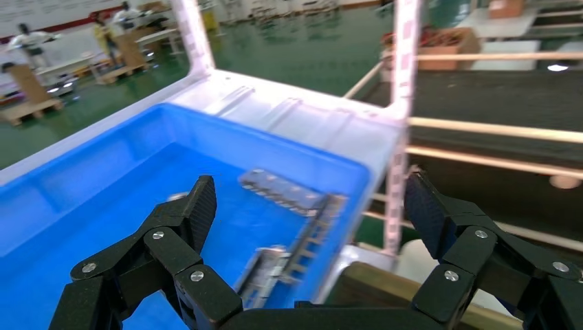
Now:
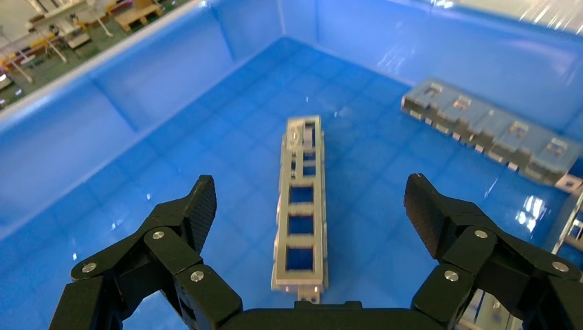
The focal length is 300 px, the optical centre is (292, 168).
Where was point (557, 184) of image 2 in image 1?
[307, 214]
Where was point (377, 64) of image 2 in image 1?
[229, 159]
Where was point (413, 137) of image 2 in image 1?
[246, 199]
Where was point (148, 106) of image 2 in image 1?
[69, 192]
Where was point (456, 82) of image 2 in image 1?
[268, 168]
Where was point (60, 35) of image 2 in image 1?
out of view
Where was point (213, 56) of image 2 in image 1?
[120, 158]
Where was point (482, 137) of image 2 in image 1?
[278, 195]
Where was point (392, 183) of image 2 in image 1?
[232, 225]
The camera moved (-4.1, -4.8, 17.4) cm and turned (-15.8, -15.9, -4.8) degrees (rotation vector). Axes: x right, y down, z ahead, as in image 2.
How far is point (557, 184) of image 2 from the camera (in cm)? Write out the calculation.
In image 1: (307, 214)
Lens distortion: small
Without the rotation = (307, 214) rotated by (15.8, 15.9, 4.8) degrees = (393, 135)
Parallax in x = 393 − 557 = -164 px
Pixels from centre = 393 − 292 = 101 px
Depth = (focal length × move right − pixels from centre × move ahead) / parallax = (300 × (-4.1) − 101 × 17.4) / (-164) = (-1230 − 1757.4) / (-164) = -2987.4 / (-164) = 18.2 cm
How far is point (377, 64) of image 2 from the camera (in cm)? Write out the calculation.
In image 1: (229, 159)
Lens distortion: small
Without the rotation = (229, 159) rotated by (15.8, 15.9, 4.8) degrees = (317, 72)
Parallax in x = 317 − 377 = -60 px
Pixels from centre = 317 − 292 = 25 px
Depth = (focal length × move right − pixels from centre × move ahead) / parallax = (300 × (-4.1) − 25 × 17.4) / (-60) = (-1230 − 435) / (-60) = -1665 / (-60) = 27.8 cm
